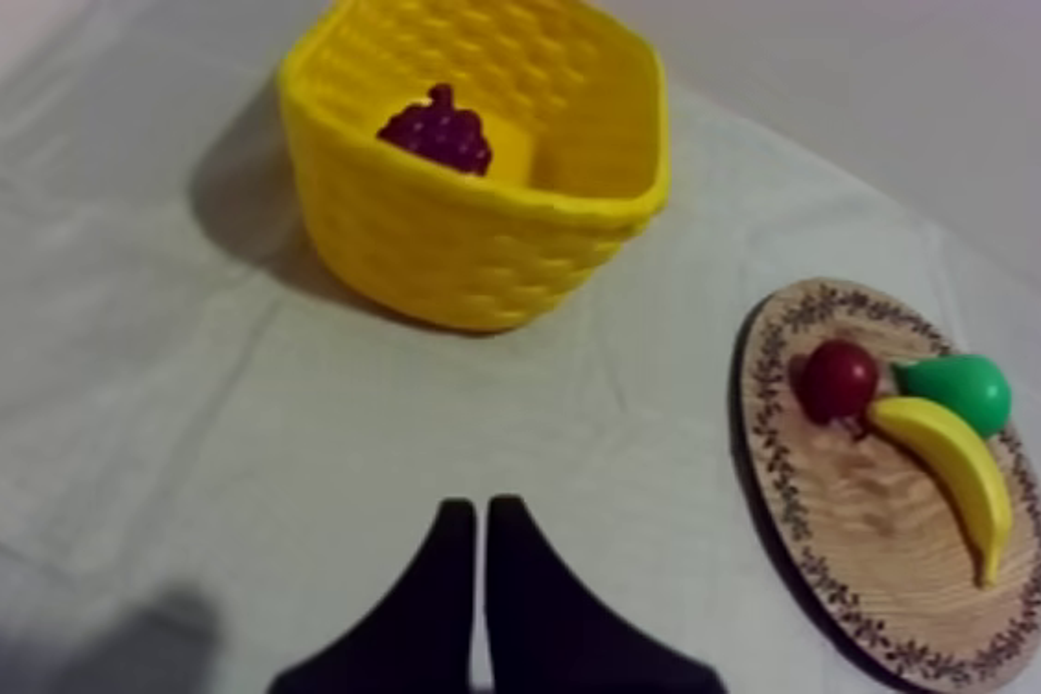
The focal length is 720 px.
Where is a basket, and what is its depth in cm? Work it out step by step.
Pixel: (467, 250)
Opposite edges: (294, 165), (667, 165)
Size in pixels = 667 - 294 = 373 px
Physical size: about 18.2 cm
Depth = focal length * physical size / size in pixels = 720 * 18.2 / 373 = 35.1 cm
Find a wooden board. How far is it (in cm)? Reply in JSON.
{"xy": [862, 519], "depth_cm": 36.9}
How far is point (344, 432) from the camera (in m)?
0.332
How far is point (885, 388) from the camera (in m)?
0.451
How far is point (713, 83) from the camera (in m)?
0.609
